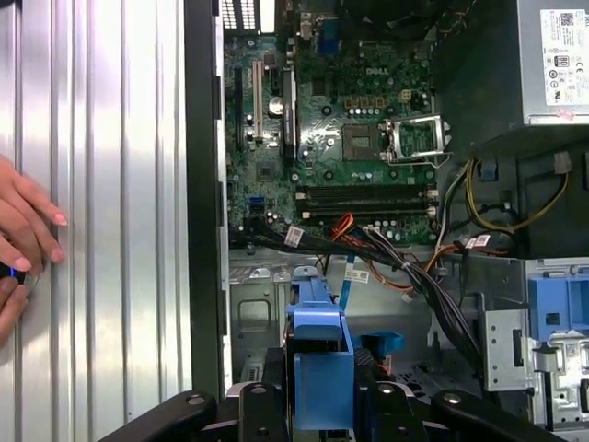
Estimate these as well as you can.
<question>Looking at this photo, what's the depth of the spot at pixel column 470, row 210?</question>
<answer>40.1 cm</answer>
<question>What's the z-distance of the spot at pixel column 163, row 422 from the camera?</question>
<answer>9.5 cm</answer>
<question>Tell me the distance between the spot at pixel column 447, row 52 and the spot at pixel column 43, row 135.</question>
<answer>46.8 cm</answer>
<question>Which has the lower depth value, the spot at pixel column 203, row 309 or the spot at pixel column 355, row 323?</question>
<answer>the spot at pixel column 203, row 309</answer>
